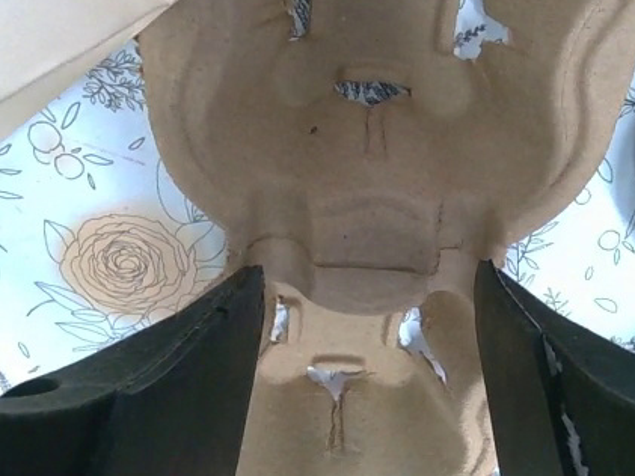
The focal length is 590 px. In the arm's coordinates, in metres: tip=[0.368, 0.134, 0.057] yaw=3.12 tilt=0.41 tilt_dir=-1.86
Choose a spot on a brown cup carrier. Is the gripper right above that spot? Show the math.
Brown cup carrier: at (368, 207)
Going straight down, the gripper lands at: (369, 278)
Gap right in the picture ≈ 0.001 m
Gap up in the picture ≈ 0.018 m
Picture right, in the arm's axes = (cos(yaw), sin(yaw)) = (cos(3.12), sin(3.12)) = (-1.000, 0.022)
Picture up, in the arm's axes = (-sin(yaw), cos(yaw)) = (-0.022, -1.000)
Move = gap right × picture right + gap up × picture up = 0.001 × (-1.000, 0.022) + 0.018 × (-0.022, -1.000) = (-0.001, -0.018) m
Goal = tip + move = (0.368, 0.134) + (-0.001, -0.018) = (0.367, 0.116) m
Length of the move = √((-0.001)² + (-0.018)²) = 0.018 m
Lined up (within 0.02 m)? 0.018 < 0.02, so yes
